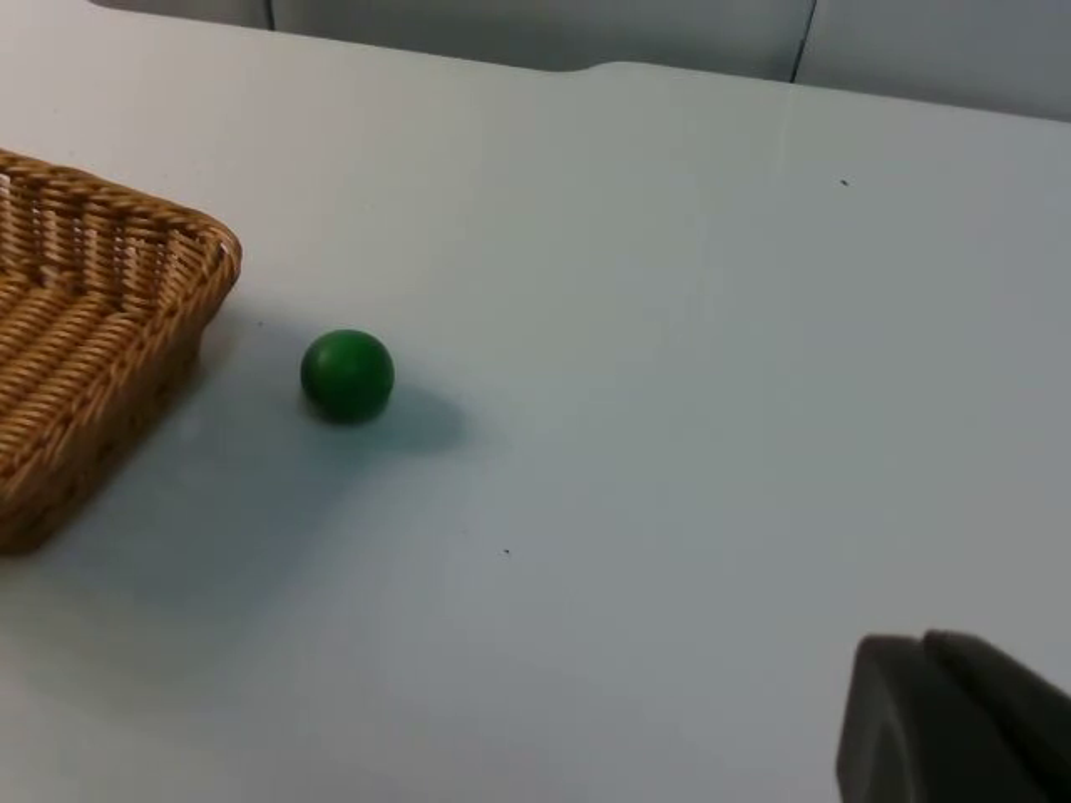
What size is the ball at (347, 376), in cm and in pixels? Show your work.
Physical size ≈ 4.5 cm
Endpoints: (347, 330), (347, 424)
Size in the image = 424 - 330 = 94 px
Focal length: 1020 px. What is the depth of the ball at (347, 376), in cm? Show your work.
Distance from the camera = focal length · physical size / size in the image = 1020 · 4.5 / 94 = 48.8 cm
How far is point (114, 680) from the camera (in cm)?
40.8
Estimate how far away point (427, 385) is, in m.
0.52
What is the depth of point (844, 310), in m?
0.58
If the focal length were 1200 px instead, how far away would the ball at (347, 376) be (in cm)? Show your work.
Distance from the camera = focal length · physical size / size in the image = 1200 · 4.5 / 94 = 57.4 cm
